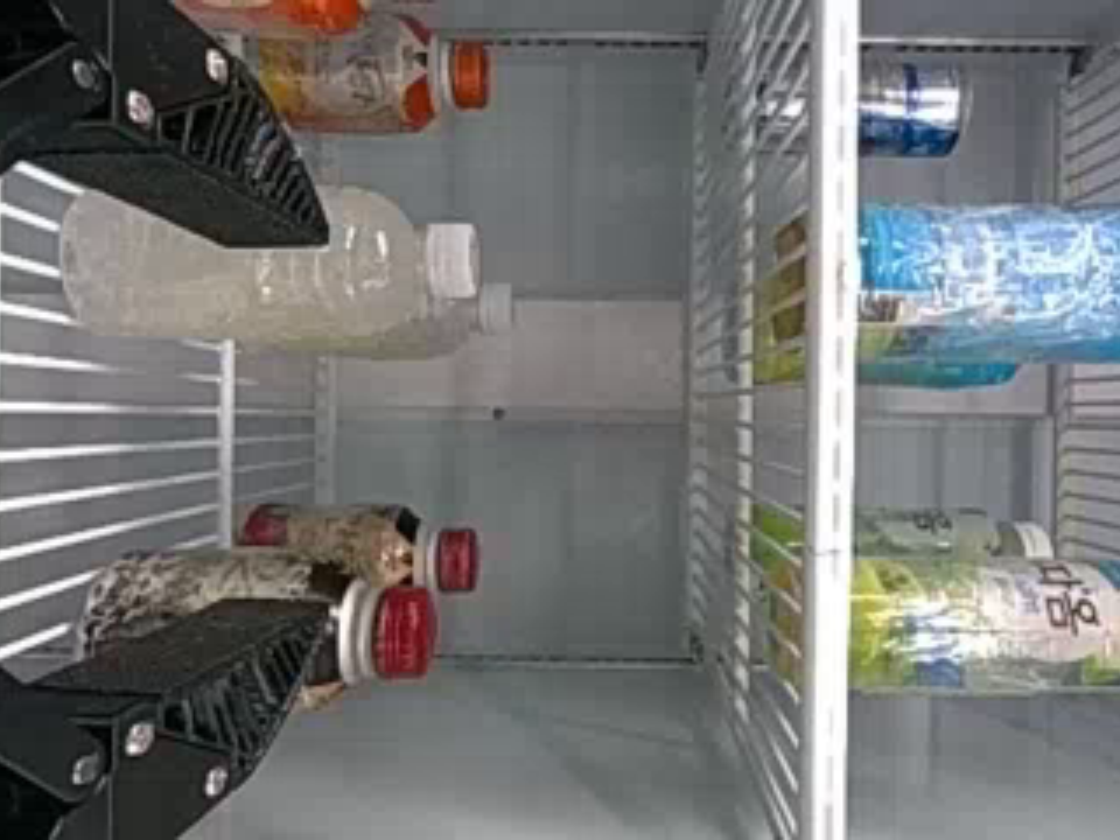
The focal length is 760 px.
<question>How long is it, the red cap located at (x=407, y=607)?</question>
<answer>~3.5 cm</answer>
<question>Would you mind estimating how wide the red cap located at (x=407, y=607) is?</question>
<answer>~2.4 cm</answer>
